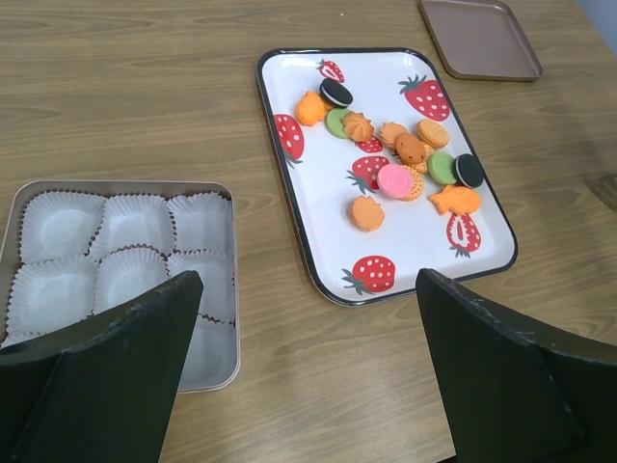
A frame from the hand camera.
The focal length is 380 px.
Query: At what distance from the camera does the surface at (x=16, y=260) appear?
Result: approx. 32.0 cm
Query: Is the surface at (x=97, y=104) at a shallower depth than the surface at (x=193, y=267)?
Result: nope
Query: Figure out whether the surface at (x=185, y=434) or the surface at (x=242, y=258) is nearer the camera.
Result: the surface at (x=185, y=434)
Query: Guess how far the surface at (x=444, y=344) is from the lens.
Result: approx. 12.0 cm
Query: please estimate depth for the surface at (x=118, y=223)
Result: approx. 36.5 cm
